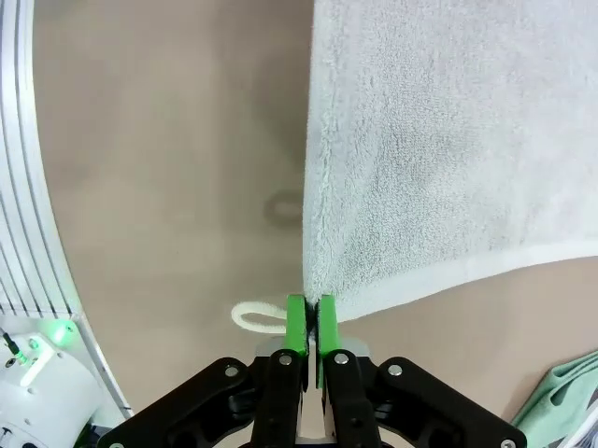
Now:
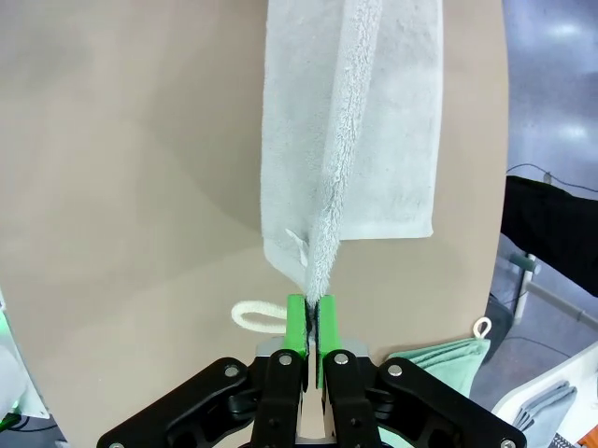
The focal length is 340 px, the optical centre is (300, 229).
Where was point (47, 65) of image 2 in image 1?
out of view
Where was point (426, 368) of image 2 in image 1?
[575, 380]
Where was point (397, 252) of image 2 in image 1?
[592, 270]
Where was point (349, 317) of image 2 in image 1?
[539, 338]
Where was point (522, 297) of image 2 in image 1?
hidden
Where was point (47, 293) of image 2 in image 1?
[175, 336]
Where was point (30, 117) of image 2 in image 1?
[147, 62]
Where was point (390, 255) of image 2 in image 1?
[586, 273]
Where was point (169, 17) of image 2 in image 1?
out of view
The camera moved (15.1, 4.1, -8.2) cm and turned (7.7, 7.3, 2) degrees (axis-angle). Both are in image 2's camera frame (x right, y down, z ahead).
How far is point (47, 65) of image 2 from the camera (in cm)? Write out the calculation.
In image 1: out of view, so can't triangulate
Depth by eye ≈ 22.7 cm
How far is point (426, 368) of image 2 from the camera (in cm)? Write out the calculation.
In image 1: (575, 380)
Lens distortion: too large to triangulate
Depth by eye ≈ 38.8 cm
